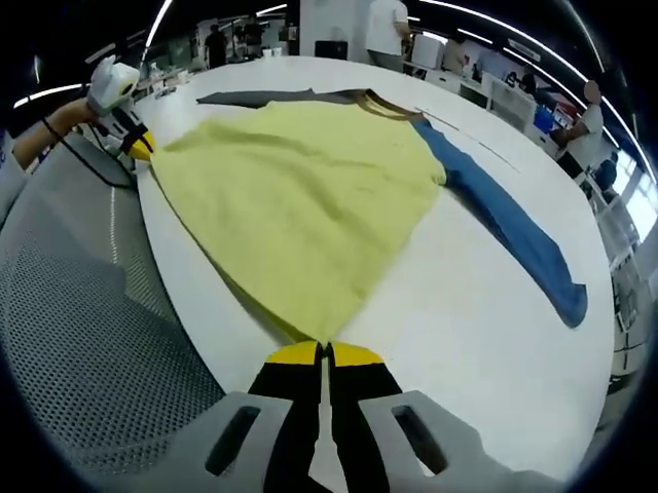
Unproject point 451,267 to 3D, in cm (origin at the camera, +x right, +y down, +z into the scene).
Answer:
(10.9, 1.8, 16.6)

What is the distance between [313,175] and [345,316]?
0.145 meters

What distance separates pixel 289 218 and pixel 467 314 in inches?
6.72

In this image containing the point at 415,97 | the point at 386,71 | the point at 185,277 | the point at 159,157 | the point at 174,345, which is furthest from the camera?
the point at 386,71

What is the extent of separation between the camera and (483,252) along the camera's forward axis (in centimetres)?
17.6

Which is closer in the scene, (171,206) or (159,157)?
(171,206)

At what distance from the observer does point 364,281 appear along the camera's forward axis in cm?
15.4

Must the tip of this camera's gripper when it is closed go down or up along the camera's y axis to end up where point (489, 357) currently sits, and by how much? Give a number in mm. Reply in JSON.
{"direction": "down", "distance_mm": 32}

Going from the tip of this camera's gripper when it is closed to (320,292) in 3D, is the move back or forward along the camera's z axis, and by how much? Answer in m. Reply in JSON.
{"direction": "forward", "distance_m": 0.020}

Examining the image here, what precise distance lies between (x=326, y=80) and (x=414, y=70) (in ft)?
6.808

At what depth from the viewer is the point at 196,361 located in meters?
0.120

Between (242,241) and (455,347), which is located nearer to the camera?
(455,347)

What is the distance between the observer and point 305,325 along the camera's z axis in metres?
0.133

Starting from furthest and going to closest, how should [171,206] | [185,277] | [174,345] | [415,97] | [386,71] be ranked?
[386,71]
[415,97]
[171,206]
[185,277]
[174,345]

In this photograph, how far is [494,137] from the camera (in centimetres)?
39.7

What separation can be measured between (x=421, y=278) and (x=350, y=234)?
0.068 metres

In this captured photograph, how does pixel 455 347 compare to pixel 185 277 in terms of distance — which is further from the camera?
pixel 185 277

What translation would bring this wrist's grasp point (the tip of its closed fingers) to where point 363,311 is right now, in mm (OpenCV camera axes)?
(14, -11, 15)

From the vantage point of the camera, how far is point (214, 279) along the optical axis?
0.499ft

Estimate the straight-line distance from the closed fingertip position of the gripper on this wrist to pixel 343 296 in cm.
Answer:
2.9

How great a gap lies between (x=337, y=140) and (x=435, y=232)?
17.8cm

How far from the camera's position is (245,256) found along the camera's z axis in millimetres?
163

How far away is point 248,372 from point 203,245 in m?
0.112

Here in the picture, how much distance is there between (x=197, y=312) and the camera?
13.6 cm

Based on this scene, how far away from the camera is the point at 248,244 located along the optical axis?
0.553 feet

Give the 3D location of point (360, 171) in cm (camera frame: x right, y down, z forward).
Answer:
(3.8, -8.4, 22.6)

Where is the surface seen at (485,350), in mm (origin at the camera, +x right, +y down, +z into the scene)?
(125, 81, 121)
